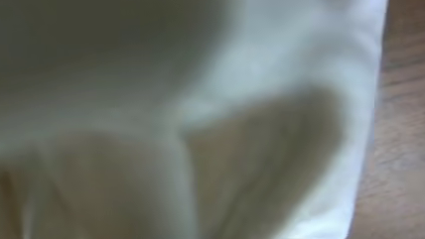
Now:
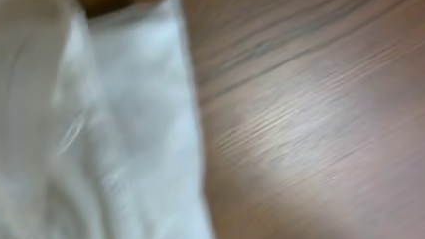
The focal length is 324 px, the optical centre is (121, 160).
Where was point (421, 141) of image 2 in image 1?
out of view
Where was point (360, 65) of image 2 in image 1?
out of view
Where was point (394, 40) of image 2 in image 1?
out of view
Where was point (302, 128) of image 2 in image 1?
out of view
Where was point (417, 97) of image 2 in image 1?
out of view
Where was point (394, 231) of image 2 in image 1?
out of view
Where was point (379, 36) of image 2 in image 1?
out of view
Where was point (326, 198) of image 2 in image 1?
out of view
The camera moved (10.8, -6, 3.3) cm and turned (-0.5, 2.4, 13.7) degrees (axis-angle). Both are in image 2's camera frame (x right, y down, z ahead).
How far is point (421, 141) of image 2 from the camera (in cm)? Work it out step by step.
In image 1: out of view, so can't triangulate
Estimated depth ≈ 20.1 cm
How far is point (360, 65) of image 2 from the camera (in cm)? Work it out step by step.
In image 1: out of view, so can't triangulate
Estimated depth ≈ 17.3 cm
